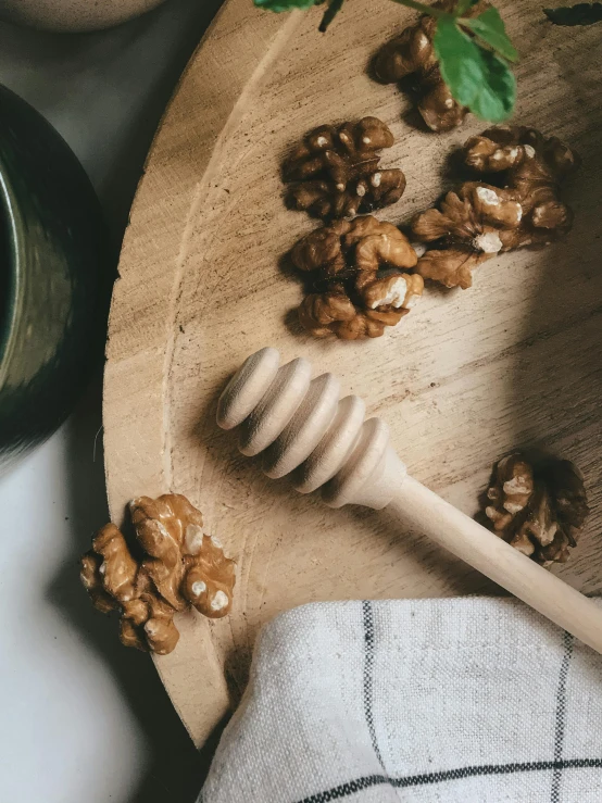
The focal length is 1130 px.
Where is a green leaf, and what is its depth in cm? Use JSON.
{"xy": [474, 74], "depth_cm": 23.9}
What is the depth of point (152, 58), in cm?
34.2
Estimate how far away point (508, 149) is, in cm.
31.0
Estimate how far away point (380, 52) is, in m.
0.316
